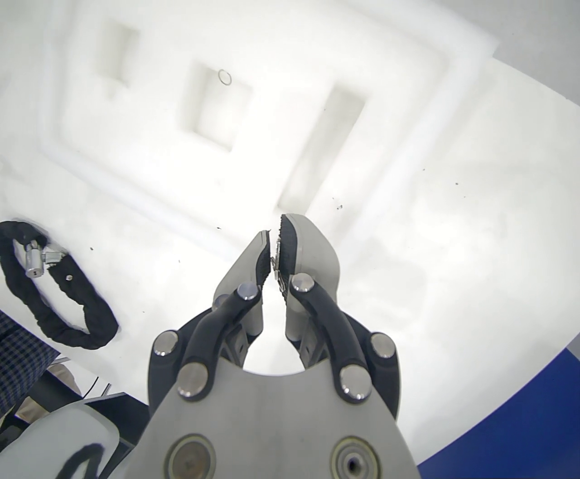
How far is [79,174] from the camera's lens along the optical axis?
0.600 ft

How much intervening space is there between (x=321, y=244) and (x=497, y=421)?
348 mm

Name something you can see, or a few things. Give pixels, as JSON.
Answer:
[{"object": "key", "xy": [274, 266]}, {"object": "shiny cylinder", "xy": [33, 264]}, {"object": "small ring", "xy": [225, 75]}]

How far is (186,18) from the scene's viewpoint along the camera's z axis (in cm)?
13.2

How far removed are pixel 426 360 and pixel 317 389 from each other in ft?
0.780

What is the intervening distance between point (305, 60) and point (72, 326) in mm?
502

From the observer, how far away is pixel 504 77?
5.03 inches

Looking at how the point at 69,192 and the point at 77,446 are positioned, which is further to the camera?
the point at 77,446

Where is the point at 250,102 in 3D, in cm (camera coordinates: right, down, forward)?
(-2.2, -9.0, 14.5)

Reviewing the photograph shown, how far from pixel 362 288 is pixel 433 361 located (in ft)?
0.386

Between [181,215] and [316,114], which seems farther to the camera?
[181,215]

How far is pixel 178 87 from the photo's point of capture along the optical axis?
0.496ft

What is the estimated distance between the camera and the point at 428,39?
10.7 centimetres

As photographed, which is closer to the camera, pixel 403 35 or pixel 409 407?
pixel 403 35

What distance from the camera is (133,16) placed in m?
0.138

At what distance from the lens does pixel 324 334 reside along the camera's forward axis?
0.223 ft

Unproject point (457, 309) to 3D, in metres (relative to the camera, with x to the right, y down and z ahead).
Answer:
(0.164, 0.070, 0.195)

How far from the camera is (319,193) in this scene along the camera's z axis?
0.154 metres
